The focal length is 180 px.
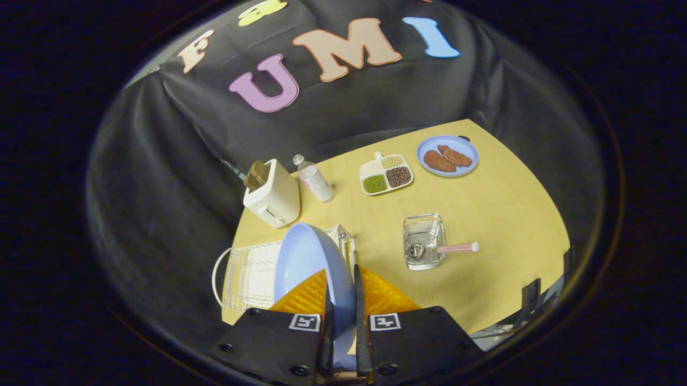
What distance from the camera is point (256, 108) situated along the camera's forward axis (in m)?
0.584

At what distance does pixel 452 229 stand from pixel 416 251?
11.3 cm

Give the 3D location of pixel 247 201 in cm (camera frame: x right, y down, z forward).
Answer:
(-31.8, 0.5, 48.6)

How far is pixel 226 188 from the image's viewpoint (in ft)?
2.494

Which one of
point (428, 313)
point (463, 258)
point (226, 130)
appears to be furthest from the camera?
point (226, 130)

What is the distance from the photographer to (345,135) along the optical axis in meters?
0.773

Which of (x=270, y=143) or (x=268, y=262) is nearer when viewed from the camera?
(x=268, y=262)

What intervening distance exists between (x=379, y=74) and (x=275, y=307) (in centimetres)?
78.1

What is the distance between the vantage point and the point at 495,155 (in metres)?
0.420

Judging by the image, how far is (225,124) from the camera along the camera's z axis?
598 mm

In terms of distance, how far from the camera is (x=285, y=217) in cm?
54.0

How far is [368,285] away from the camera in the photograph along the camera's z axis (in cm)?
10.8

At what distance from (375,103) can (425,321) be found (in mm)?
783

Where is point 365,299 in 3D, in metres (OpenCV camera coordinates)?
(0.010, 0.070, 0.091)

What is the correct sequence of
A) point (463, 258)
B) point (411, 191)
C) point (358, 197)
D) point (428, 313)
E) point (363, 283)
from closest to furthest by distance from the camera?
1. point (428, 313)
2. point (363, 283)
3. point (463, 258)
4. point (411, 191)
5. point (358, 197)

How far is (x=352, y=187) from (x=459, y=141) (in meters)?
0.415

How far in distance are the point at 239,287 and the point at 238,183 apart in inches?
25.32

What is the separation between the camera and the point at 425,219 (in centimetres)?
33.0

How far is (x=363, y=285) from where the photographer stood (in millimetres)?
108

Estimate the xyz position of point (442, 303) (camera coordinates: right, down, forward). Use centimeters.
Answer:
(19.3, 24.4, 26.2)

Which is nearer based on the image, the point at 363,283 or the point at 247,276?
the point at 363,283

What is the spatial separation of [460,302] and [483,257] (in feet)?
0.409

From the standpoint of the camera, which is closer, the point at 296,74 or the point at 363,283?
the point at 363,283
